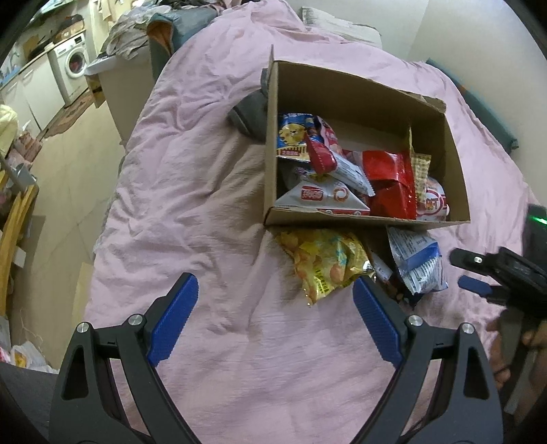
Point to a yellow bag, then give the depth in metres. (325,261), 0.19 m
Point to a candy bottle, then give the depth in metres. This photo doesn't show any candy bottle.
Check whether the camera can see a pink duvet. Yep
Depth reading at pixel (196,198)? Measure in metres. A rough figure will do. 0.25 m
